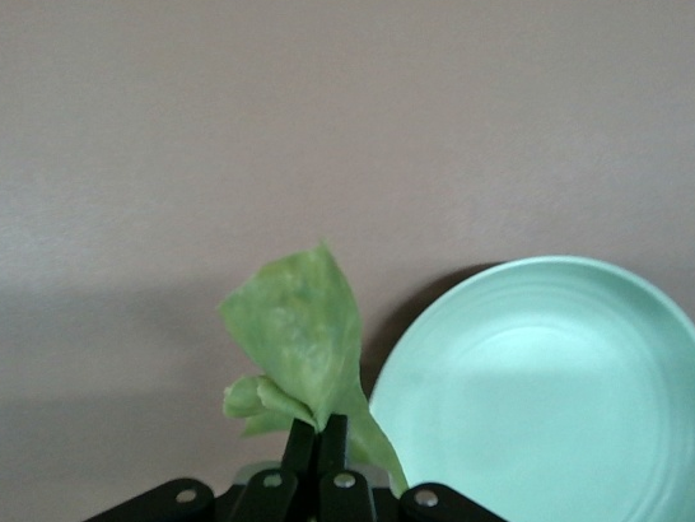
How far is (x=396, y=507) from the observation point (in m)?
0.111

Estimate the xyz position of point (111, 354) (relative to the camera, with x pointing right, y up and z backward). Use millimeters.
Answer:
(-124, -49, -257)

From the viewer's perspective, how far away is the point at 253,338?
16.1 centimetres

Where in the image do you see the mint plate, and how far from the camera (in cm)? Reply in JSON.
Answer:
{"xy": [551, 406], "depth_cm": 27.2}

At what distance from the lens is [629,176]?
285 mm

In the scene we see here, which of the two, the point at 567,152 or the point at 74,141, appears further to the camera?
the point at 567,152

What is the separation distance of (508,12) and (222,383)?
260 millimetres

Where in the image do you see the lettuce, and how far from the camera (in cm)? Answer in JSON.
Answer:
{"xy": [299, 344], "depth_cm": 15.6}

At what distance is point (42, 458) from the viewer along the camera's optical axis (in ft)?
0.833

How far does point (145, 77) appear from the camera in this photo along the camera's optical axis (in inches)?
10.20

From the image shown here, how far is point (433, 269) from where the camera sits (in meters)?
0.273

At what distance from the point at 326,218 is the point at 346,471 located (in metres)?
0.165

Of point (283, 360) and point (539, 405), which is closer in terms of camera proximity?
point (283, 360)

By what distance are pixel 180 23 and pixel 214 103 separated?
45mm

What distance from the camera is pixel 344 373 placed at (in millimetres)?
159

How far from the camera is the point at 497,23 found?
0.910 feet

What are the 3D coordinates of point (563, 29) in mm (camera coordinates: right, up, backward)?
(123, 132, -281)

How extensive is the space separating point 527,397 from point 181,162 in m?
0.227
